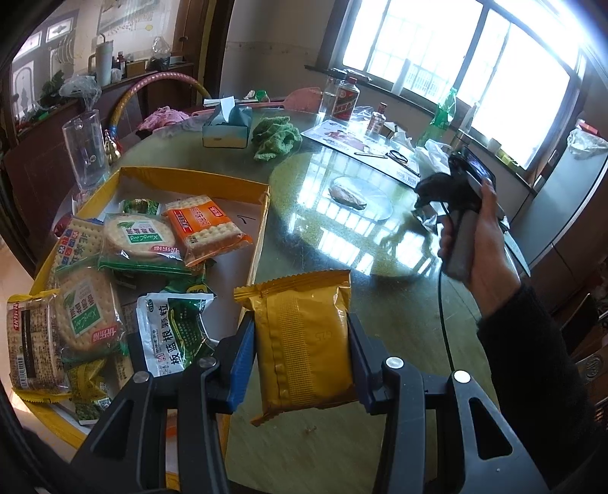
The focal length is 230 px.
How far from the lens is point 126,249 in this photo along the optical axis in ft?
0.491

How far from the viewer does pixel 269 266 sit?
0.937ft

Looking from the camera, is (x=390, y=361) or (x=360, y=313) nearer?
(x=390, y=361)

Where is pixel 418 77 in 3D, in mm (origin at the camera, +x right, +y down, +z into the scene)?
(811, -1237, 1104)

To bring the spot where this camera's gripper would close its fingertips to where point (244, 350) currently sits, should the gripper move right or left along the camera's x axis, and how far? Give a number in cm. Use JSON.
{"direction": "left", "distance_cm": 2.2}

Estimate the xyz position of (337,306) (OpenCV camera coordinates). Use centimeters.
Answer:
(1.7, 2.3, 10.9)

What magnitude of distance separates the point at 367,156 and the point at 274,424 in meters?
0.561

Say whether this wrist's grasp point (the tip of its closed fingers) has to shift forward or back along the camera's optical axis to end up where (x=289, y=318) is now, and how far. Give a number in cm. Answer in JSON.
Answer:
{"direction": "back", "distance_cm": 2.5}

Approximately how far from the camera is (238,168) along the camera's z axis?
1.203ft

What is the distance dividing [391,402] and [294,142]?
1.654ft

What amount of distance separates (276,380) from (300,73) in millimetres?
1813

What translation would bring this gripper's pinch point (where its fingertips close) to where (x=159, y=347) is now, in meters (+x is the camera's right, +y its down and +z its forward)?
(-0.105, 0.033, 0.012)

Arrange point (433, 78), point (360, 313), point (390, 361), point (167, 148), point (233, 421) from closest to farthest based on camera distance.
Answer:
point (390, 361), point (233, 421), point (360, 313), point (167, 148), point (433, 78)

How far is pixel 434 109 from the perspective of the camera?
1.176m

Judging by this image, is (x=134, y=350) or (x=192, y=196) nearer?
(x=134, y=350)

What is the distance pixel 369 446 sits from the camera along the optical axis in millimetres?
176

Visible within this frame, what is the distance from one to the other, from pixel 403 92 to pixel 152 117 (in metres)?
1.500

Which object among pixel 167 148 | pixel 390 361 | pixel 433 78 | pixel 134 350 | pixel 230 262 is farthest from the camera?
pixel 433 78

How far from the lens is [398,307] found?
0.293 metres

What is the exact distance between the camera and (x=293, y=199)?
350 mm

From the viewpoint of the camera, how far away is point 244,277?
231mm

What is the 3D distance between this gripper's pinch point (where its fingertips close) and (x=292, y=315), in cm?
2.6

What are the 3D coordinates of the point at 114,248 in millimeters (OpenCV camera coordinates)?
(-149, -7, 144)

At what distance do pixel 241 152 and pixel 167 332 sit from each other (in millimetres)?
352

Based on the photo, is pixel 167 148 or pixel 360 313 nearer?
pixel 360 313

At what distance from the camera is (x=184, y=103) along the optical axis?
3.850 feet

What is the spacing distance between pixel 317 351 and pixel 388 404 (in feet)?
0.132
